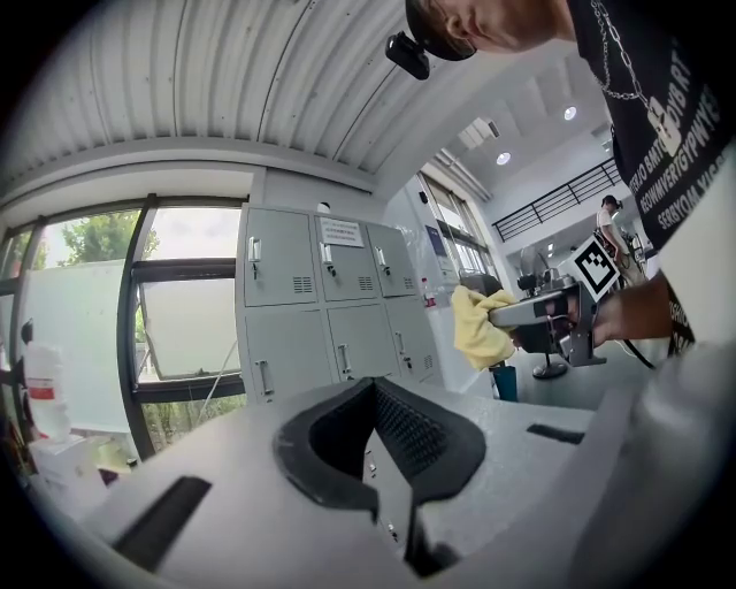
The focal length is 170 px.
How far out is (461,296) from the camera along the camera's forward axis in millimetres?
222

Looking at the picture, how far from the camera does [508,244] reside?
5.126 meters

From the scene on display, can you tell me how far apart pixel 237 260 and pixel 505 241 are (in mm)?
7439

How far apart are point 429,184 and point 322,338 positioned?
4805 millimetres

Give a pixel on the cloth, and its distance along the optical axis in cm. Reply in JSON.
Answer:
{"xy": [482, 326], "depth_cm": 19.7}

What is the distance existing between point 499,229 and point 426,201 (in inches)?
194.38

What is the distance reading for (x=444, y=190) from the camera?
4.685m

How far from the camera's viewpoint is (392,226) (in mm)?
1848

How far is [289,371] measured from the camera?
1.693 ft

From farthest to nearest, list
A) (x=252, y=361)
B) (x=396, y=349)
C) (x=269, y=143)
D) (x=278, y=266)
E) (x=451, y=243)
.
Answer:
(x=451, y=243) > (x=269, y=143) > (x=396, y=349) > (x=278, y=266) > (x=252, y=361)

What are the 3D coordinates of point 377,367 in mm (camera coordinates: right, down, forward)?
(36, 319, 706)

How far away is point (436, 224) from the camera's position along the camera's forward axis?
249.1cm

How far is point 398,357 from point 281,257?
0.669m

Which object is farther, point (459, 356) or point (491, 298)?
point (459, 356)

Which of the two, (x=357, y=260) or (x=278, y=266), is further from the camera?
(x=357, y=260)

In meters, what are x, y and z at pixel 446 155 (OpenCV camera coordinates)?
(2.105, -3.730, 3.768)

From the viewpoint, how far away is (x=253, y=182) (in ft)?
3.539

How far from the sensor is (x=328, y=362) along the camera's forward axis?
1.977 ft
